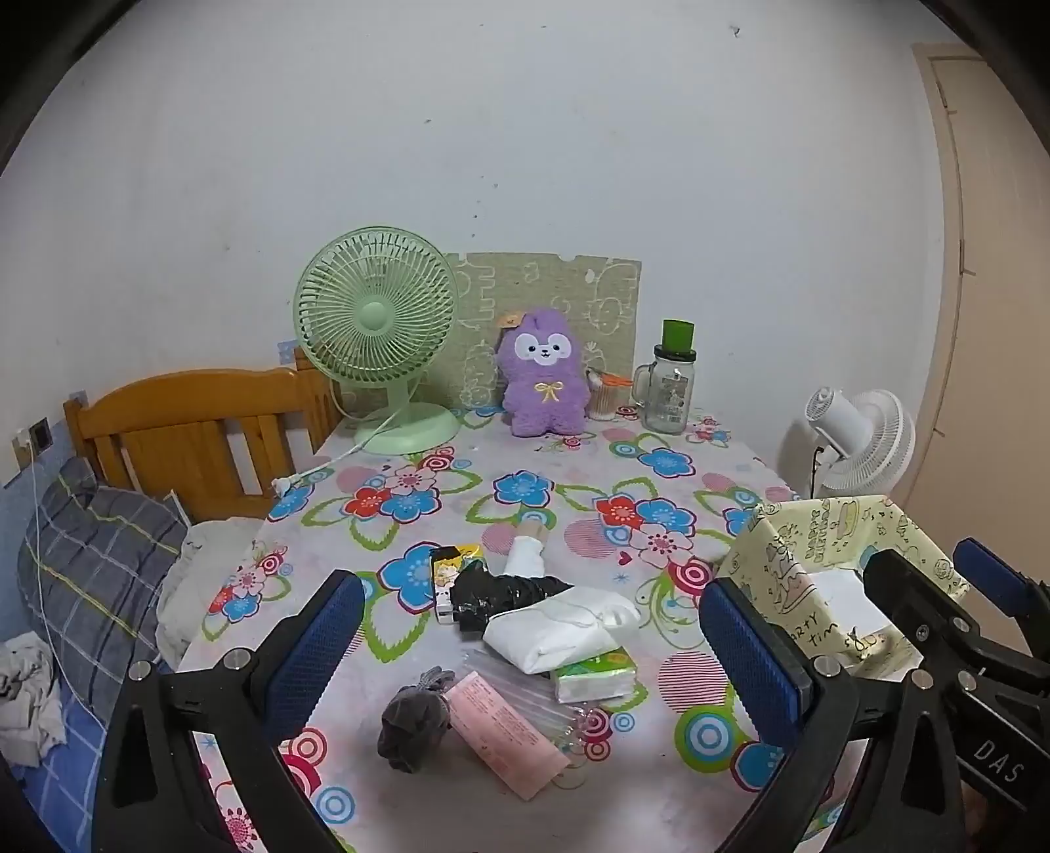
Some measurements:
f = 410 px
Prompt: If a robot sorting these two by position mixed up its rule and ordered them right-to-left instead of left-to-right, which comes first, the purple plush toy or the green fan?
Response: The purple plush toy

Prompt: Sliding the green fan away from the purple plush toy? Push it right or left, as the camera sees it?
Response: Left

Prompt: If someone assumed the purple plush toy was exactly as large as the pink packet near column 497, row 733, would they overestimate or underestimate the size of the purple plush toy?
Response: Underestimate

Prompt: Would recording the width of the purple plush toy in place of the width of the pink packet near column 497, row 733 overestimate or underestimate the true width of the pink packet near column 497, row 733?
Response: Overestimate

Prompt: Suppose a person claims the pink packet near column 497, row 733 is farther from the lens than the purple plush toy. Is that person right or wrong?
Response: Wrong

